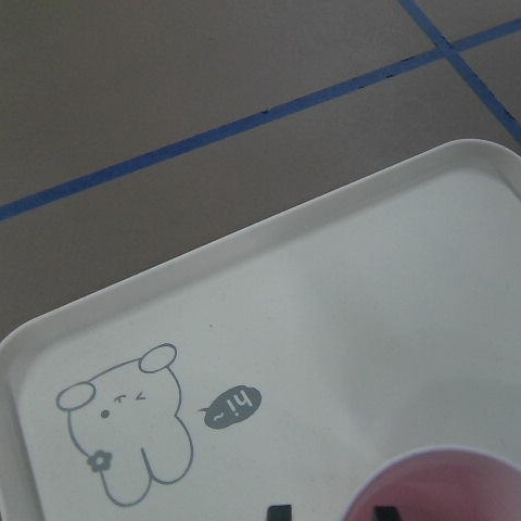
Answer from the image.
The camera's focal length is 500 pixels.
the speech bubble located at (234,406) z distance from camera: 240 mm
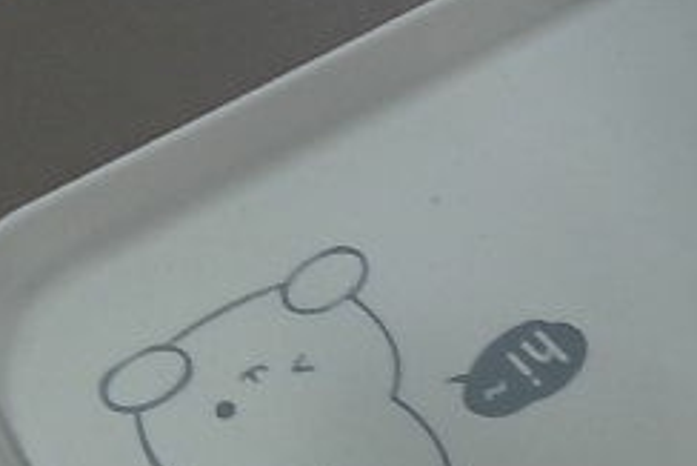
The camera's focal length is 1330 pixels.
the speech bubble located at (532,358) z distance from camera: 267 mm
